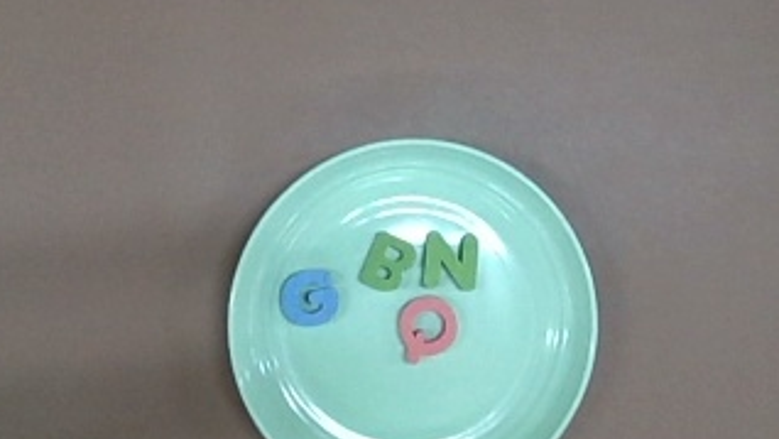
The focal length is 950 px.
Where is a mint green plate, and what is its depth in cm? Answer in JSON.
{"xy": [415, 415], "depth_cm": 52.2}
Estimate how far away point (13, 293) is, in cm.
51.7
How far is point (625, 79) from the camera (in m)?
0.55
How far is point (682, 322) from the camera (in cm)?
54.2
